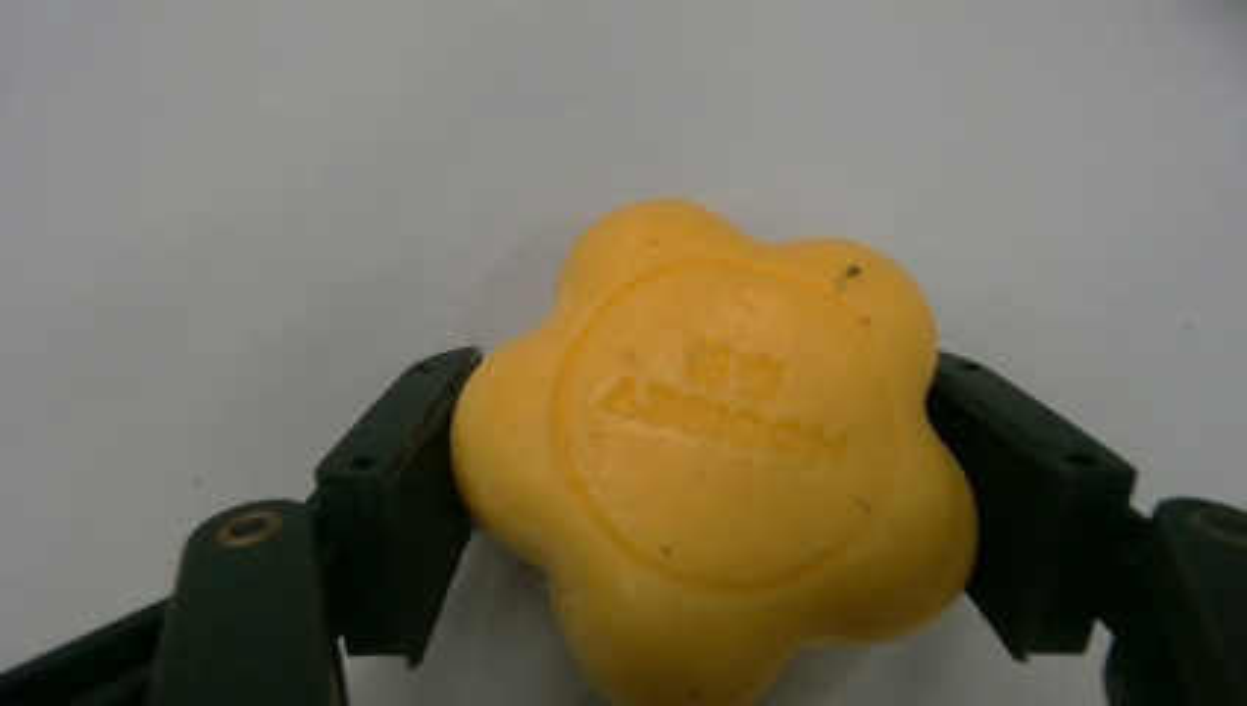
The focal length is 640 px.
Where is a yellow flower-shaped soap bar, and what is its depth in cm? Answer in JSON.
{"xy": [704, 463], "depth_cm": 6.5}
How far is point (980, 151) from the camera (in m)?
0.124
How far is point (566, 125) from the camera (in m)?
0.127
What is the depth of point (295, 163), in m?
0.125
